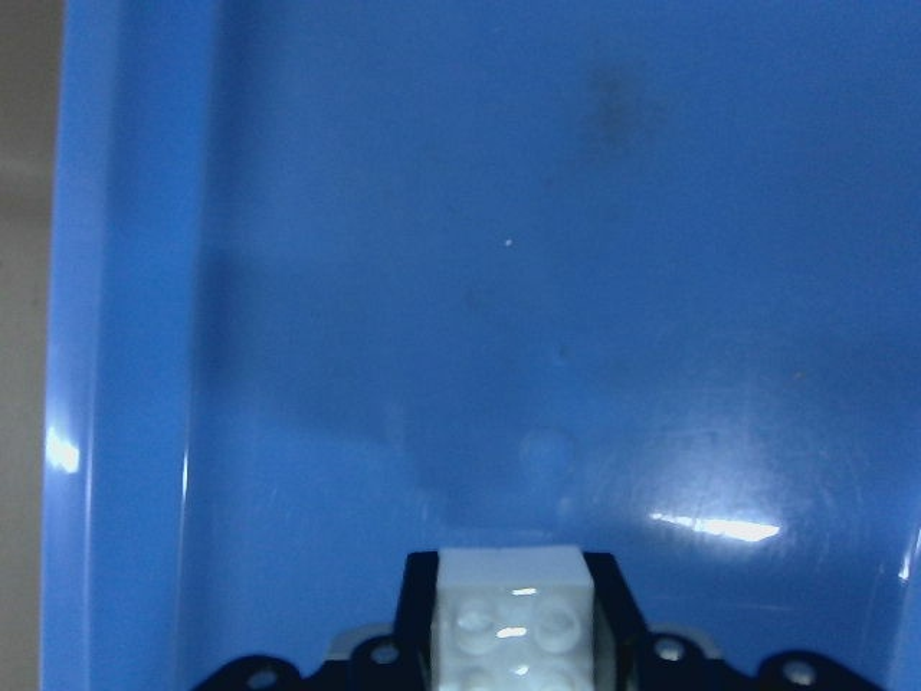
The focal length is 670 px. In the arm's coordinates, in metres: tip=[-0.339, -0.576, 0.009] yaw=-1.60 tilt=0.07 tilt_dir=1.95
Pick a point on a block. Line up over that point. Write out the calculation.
Block: at (513, 608)
Spot straight below the gripper: (515, 586)
Gap right in the picture ≈ -0.001 m
Gap up in the picture ≈ 0.003 m
Picture right, in the arm's axes = (cos(yaw), sin(yaw)) = (cos(-1.60), sin(-1.60)) = (-0.029, -1.000)
Picture up, in the arm's axes = (-sin(yaw), cos(yaw)) = (1.000, -0.029)
Move = gap right × picture right + gap up × picture up = -0.001 × (-0.029, -1.000) + 0.003 × (1.000, -0.029) = (0.003, 0.001) m
Goal = tip + move = (-0.339, -0.576) + (0.003, 0.001) = (-0.336, -0.575) m
Length of the move = √(0.003² + 0.001²) = 0.003 m
Lined up before moving (within 0.02 m)? 0.003 < 0.02, so yes
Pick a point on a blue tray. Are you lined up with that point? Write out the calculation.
Blue tray: at (418, 274)
Spot straight below the gripper: (515, 586)
Gap right in the picture ≈ -0.025 m
Gap up in the picture ≈ 0.074 m
Picture right, in the arm's axes = (cos(yaw), sin(yaw)) = (cos(-1.60), sin(-1.60)) = (-0.029, -1.000)
Picture up, in the arm's axes = (-sin(yaw), cos(yaw)) = (1.000, -0.029)
Move = gap right × picture right + gap up × picture up = -0.025 × (-0.029, -1.000) + 0.074 × (1.000, -0.029) = (0.075, 0.023) m
Goal = tip + move = (-0.339, -0.576) + (0.075, 0.023) = (-0.264, -0.553) m
Length of the move = √(0.075² + 0.023²) = 0.078 m
Lined up (within 0.02 m)? 0.078 ≥ 0.02, so no
